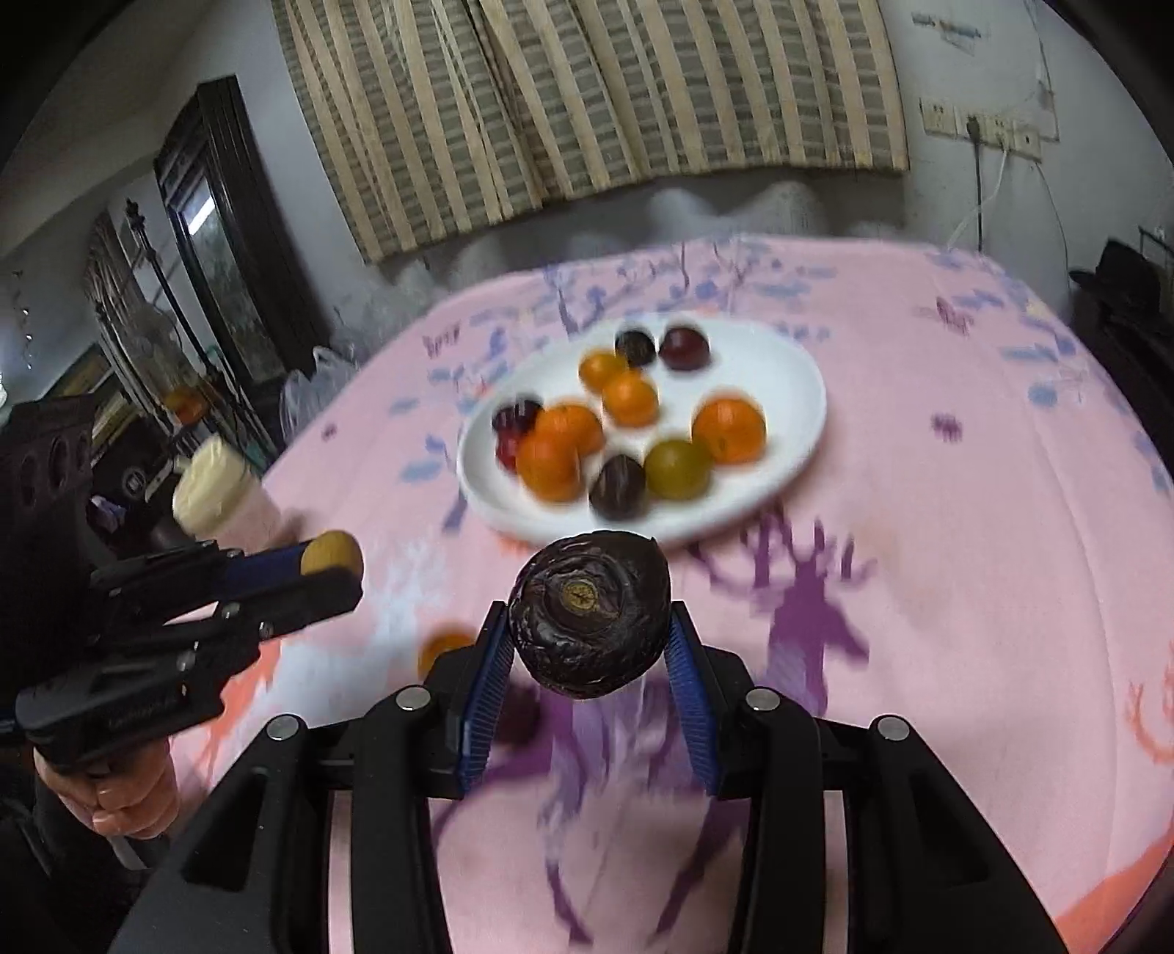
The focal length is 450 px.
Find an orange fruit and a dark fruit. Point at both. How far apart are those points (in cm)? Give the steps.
Orange fruit: pixel (727, 425), depth ≈ 23.4 cm
Dark fruit: pixel (617, 492), depth ≈ 23.3 cm
Offset across the image ≈ 7.0 cm
Depth offset = 23.4 - 23.3 = 0.1 cm
Straight-line distance = √(offset across the image² + depth offset²) = √(7.0² + 0.1²) = 7.0 cm
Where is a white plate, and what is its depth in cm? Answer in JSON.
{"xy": [760, 362], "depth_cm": 31.1}
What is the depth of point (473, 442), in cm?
31.7
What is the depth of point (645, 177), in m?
0.77
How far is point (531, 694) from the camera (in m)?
0.20
